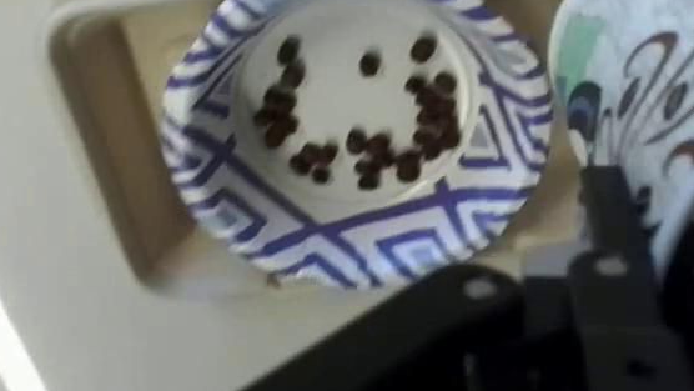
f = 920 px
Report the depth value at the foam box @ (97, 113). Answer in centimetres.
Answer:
Around 36.5 centimeters.
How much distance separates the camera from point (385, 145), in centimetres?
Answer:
Around 39.6 centimeters.
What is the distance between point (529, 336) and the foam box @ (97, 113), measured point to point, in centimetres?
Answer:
Around 27.7 centimeters.
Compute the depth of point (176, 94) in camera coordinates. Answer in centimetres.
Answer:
Around 34.3 centimeters.
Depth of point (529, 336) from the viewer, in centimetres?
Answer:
Around 12.0 centimeters.
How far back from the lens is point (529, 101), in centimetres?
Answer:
Around 34.9 centimeters.
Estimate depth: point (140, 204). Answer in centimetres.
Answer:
Around 39.8 centimeters.
